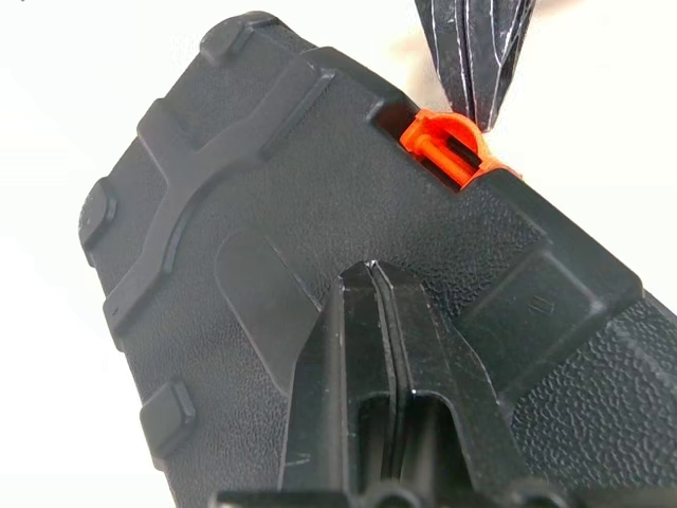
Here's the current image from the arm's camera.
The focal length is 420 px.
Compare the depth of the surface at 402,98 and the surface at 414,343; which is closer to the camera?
surface at 414,343
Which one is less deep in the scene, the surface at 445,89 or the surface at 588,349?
surface at 588,349
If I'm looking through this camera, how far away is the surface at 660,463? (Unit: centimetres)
7.1
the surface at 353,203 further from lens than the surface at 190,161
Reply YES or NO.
NO.
